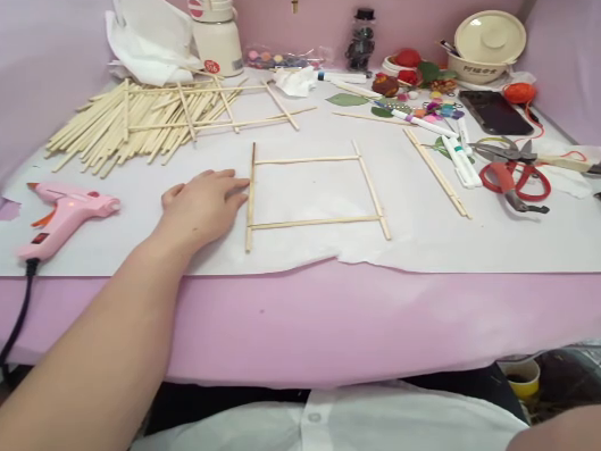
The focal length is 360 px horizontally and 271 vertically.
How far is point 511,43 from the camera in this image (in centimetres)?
59.5

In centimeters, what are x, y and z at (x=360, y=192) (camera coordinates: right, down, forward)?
(7.7, -5.7, 45.2)

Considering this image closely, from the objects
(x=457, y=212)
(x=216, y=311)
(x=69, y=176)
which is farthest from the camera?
(x=69, y=176)

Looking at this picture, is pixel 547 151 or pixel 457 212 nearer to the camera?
pixel 457 212

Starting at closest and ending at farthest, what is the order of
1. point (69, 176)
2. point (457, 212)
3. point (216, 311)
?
point (216, 311) < point (457, 212) < point (69, 176)

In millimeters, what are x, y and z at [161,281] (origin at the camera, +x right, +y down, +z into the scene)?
(-117, 59, 338)

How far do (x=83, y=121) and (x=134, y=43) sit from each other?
0.697 feet

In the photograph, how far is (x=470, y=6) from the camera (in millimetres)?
600

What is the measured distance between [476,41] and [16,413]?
85.2 centimetres

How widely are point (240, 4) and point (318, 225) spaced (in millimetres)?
615

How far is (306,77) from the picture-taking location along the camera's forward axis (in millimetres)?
614

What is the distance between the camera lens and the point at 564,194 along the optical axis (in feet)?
1.495

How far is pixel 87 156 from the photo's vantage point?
512 millimetres

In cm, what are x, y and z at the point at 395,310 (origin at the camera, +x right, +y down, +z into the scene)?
(9.1, 10.2, 36.0)

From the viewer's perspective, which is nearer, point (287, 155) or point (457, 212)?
point (457, 212)

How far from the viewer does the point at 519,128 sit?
1.839 feet

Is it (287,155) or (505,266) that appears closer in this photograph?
(505,266)

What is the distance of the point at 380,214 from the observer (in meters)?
0.428

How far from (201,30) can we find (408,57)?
1.328 feet

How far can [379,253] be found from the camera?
0.395 metres

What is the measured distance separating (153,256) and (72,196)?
0.180 m

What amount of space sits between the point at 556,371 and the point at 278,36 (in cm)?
112.4

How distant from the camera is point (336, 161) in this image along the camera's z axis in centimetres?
49.9
